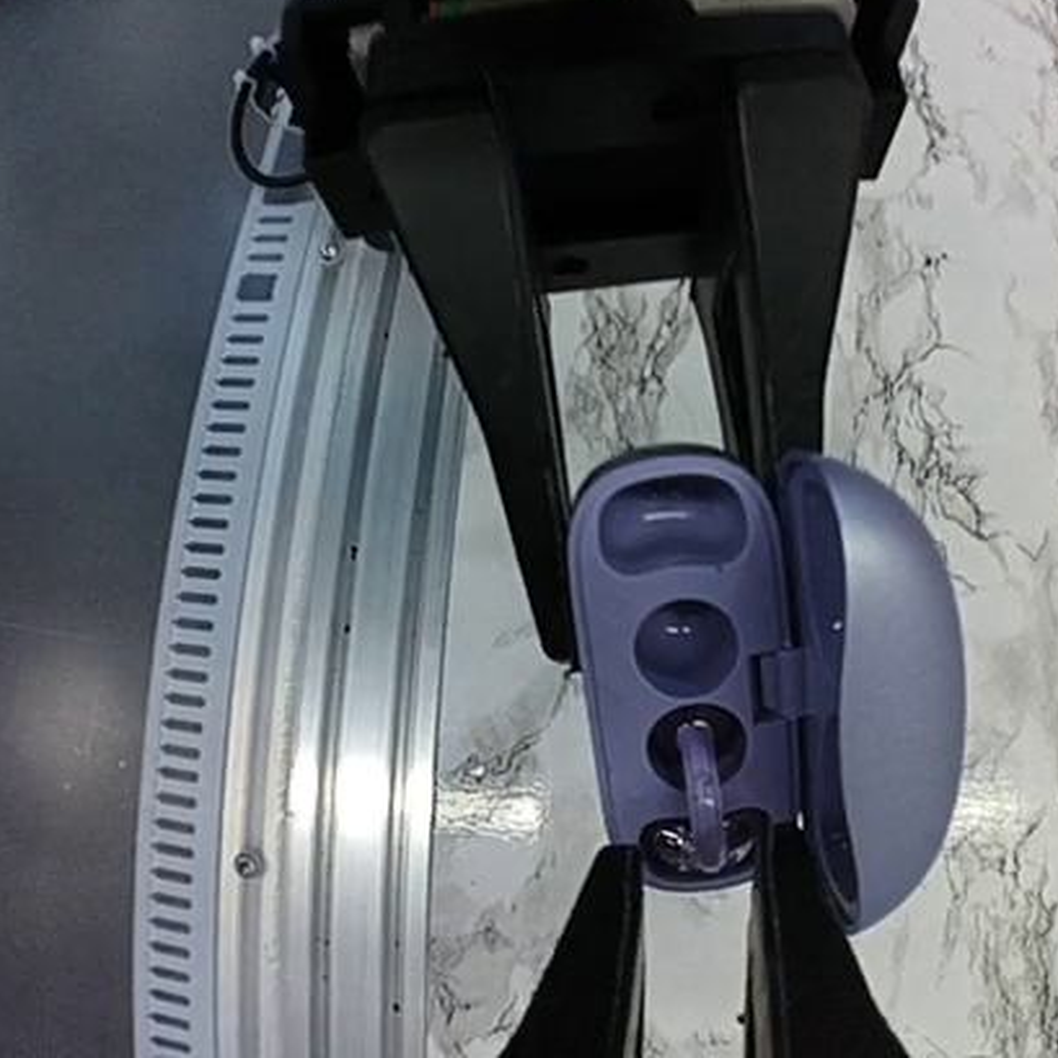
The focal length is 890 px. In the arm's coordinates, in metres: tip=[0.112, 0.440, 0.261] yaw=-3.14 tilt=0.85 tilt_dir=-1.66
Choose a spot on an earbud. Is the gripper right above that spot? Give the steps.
Earbud: at (699, 777)
Going straight down, the gripper lands at: (651, 867)
Error right in the image ≈ 0.006 m
Error up in the image ≈ 0.013 m
Image right, in the arm's axes = (cos(yaw), sin(yaw)) = (cos(-3.14), sin(-3.14)) = (-1.000, -0.002)
Image up, in the arm's axes = (-sin(yaw), cos(yaw)) = (0.002, -1.000)
Move = error right * image right + error up * image up = 0.006 * (-1.000, -0.002) + 0.013 * (0.002, -1.000) = (-0.006, -0.013) m
New position = tip + move = (0.112, 0.440) + (-0.006, -0.013) = (0.106, 0.427) m
Length of the move = sqrt((-0.006)^2 + (-0.013)^2) = 0.014 m
Lined up (within 0.02 m)? 0.014 < 0.02, so yes
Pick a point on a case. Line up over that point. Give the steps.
Case: at (679, 567)
Going straight down, the gripper lands at: (651, 867)
Error right in the image ≈ 0.002 m
Error up in the image ≈ 0.039 m
Image right, in the arm's axes = (cos(yaw), sin(yaw)) = (cos(-3.14), sin(-3.14)) = (-1.000, -0.002)
Image up, in the arm's axes = (-sin(yaw), cos(yaw)) = (0.002, -1.000)
Move = error right * image right + error up * image up = 0.002 * (-1.000, -0.002) + 0.039 * (0.002, -1.000) = (-0.002, -0.039) m
New position = tip + move = (0.112, 0.440) + (-0.002, -0.039) = (0.110, 0.401) m
Length of the move = sqrt((-0.002)^2 + (-0.039)^2) = 0.039 m
Lined up before moving (within 0.02 m)? 0.039 >= 0.02, so no
